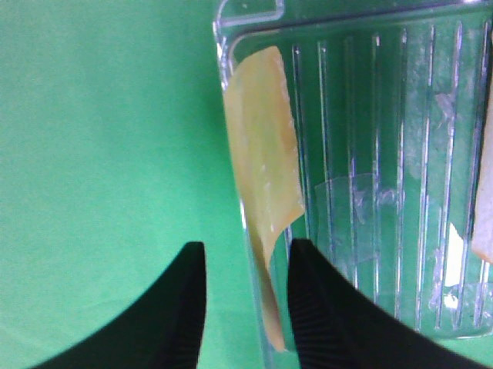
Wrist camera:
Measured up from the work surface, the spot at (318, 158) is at 0.000m.
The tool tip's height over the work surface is 0.070m.
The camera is 0.171m above the work surface.
